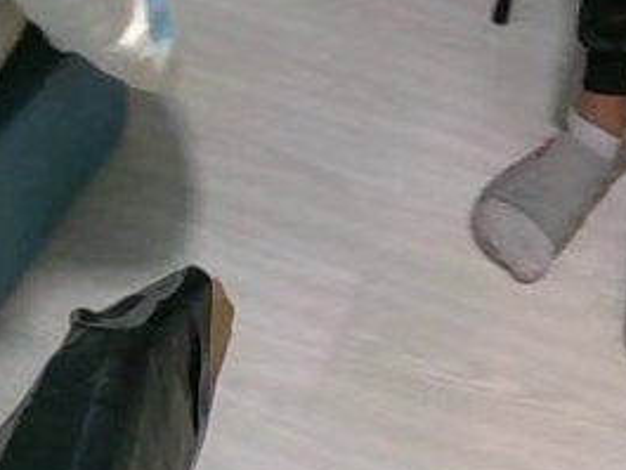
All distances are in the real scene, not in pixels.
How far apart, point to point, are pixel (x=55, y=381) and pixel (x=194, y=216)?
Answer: ~94.7 centimetres
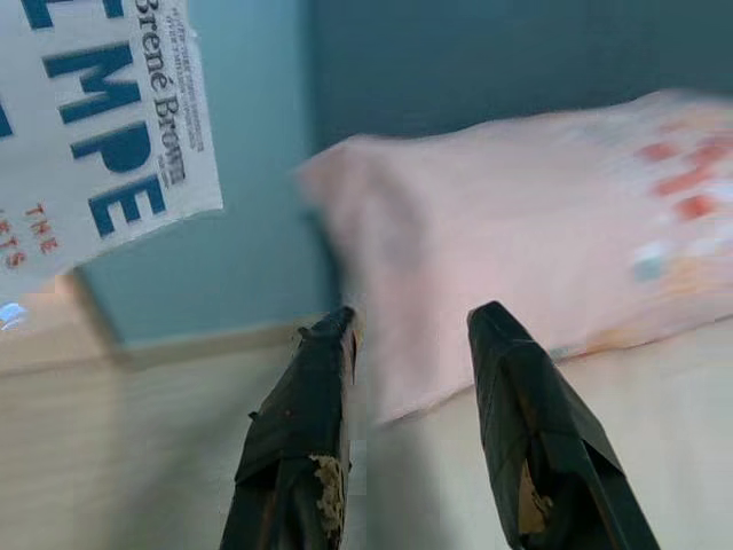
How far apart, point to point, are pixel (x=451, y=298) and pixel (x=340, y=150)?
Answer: ~23.9 centimetres
